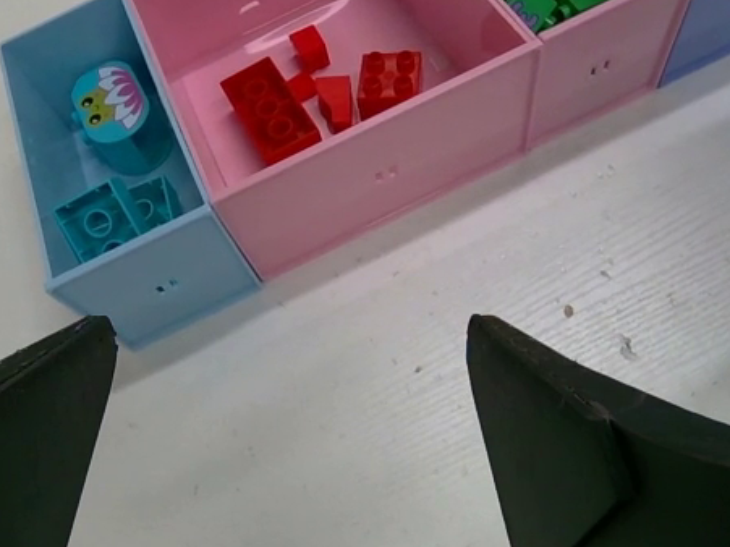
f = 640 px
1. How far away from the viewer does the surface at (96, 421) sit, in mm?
Close to 133 mm.
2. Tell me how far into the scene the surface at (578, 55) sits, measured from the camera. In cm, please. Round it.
Estimated at 28 cm.
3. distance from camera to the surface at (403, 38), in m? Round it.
The camera is 0.37 m from the surface at (403, 38).
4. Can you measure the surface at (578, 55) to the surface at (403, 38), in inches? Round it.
They're about 5 in apart.
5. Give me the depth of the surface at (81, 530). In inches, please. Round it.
It's 11 in away.
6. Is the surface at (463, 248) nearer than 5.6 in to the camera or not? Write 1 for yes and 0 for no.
0
